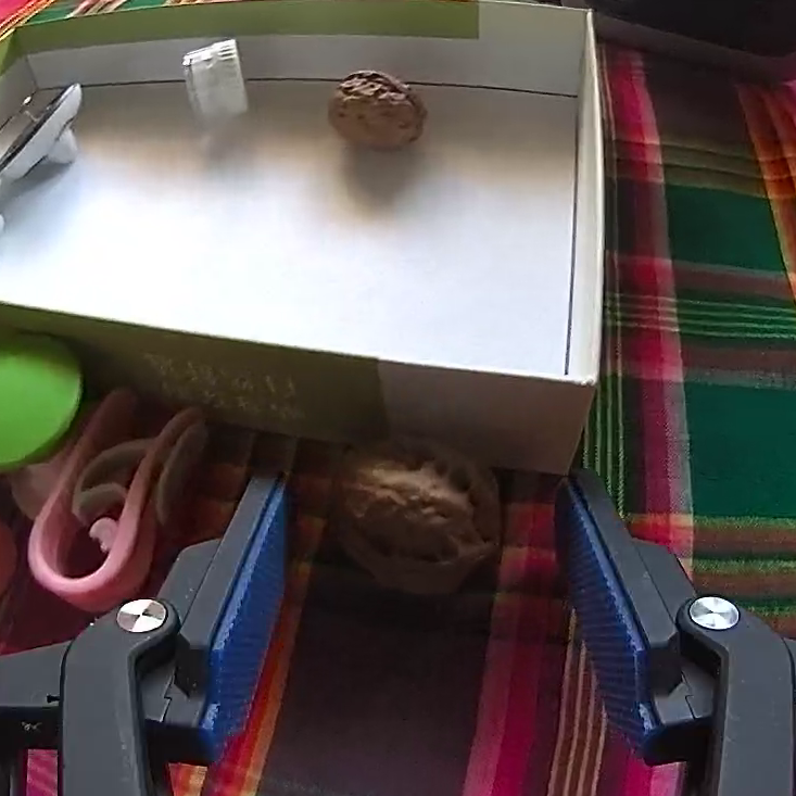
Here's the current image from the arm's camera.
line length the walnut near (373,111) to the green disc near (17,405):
124 mm
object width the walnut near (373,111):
28 mm
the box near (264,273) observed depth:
174 mm
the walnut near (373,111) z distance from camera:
186 mm
